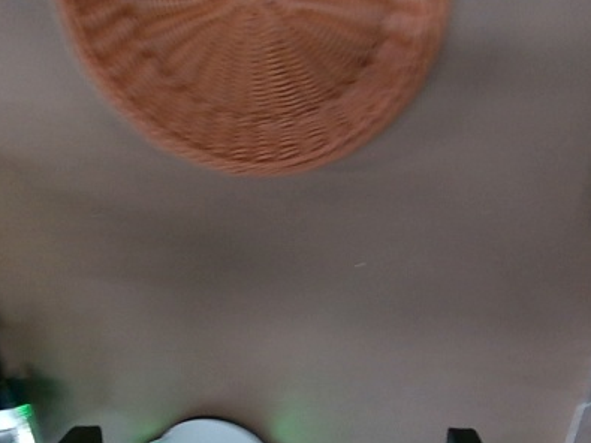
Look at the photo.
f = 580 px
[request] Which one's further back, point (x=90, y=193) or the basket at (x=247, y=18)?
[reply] point (x=90, y=193)
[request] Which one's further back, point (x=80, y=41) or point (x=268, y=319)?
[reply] point (x=268, y=319)
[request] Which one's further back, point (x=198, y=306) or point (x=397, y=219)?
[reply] point (x=198, y=306)
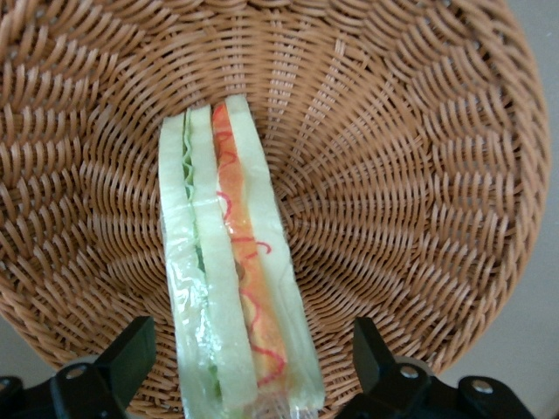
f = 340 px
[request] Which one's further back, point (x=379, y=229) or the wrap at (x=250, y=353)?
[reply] point (x=379, y=229)
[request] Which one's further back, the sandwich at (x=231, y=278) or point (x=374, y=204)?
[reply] point (x=374, y=204)
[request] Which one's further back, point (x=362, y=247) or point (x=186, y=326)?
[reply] point (x=362, y=247)
